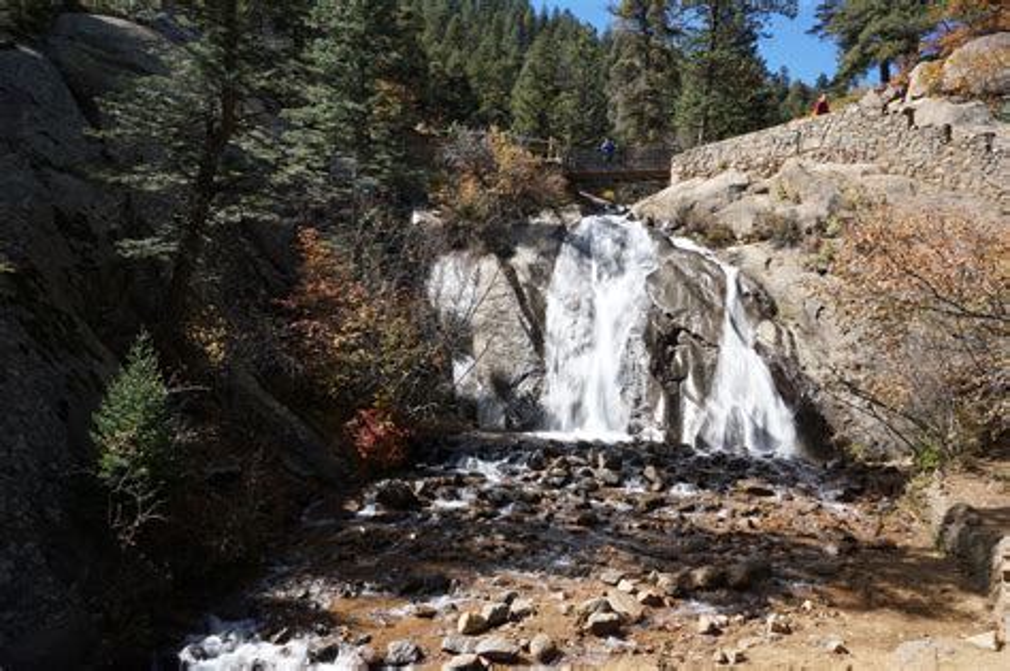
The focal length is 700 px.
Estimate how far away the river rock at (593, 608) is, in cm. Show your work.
Edges: (577, 612), (609, 601)
Physical size ≈ 37.2 cm
Size in pixels = √((609 - 577)² + (612 - 601)²) = 34 px
Distance from the camera = focal length · physical size / size in pixels = 700 · 37.2 / 34 = 765.9 cm
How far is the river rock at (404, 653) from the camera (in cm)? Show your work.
Edges: (384, 656), (424, 656)
Physical size ≈ 39.5 cm
Size in pixels = 424 - 384 = 40 px
Distance from the camera = focal length · physical size / size in pixels = 700 · 39.5 / 40 = 691.2 cm
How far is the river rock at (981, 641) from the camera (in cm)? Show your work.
Edges: (965, 643), (999, 635)
Physical size ≈ 32.3 cm
Size in pixels = √((999 - 965)² + (643 - 635)²) = 35 px
Distance from the camera = focal length · physical size / size in pixels = 700 · 32.3 / 35 = 646.0 cm
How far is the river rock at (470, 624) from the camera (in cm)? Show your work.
Edges: (456, 623), (487, 623)
Physical size ≈ 32.9 cm
Size in pixels = 487 - 456 = 31 px
Distance from the camera = focal length · physical size / size in pixels = 700 · 32.9 / 31 = 742.9 cm
